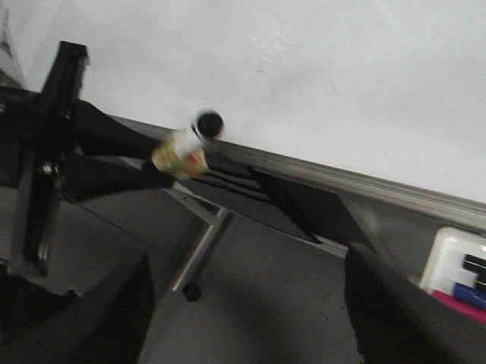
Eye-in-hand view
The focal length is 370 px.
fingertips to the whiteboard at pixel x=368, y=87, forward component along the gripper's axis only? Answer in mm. That'd be 178 mm.
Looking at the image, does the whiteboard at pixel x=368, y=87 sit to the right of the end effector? Yes.
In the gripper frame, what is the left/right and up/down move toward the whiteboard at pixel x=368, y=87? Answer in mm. It's 92 mm right and 34 mm up.
